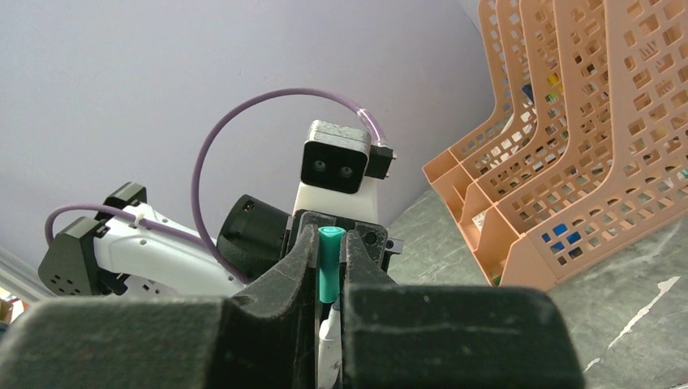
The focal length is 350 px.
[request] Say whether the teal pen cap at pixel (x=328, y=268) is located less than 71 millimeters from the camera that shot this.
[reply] no
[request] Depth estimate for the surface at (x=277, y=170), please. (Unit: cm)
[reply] 74.3 centimeters
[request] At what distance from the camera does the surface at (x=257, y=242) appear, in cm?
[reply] 30.3 centimeters
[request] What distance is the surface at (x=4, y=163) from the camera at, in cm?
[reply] 62.3 centimeters
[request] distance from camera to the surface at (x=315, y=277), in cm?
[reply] 11.5 centimeters
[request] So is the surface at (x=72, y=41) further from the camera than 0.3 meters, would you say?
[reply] yes
